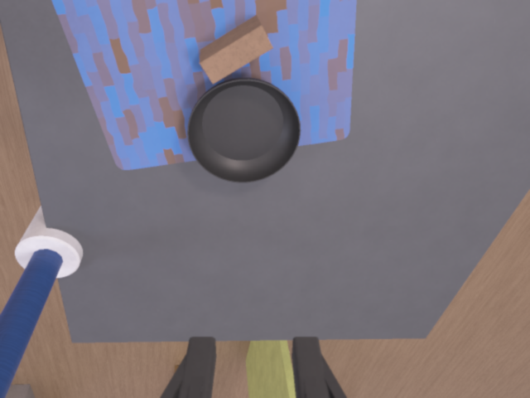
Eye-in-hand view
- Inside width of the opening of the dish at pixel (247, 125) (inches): 5.5
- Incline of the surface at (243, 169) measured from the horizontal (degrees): 52
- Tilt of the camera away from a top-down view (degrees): 37
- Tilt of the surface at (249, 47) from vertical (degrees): 90
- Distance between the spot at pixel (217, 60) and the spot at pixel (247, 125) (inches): 4.6
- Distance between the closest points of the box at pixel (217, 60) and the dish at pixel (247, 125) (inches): 0.4
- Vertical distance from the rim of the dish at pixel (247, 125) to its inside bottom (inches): 1.2
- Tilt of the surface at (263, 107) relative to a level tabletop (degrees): 0
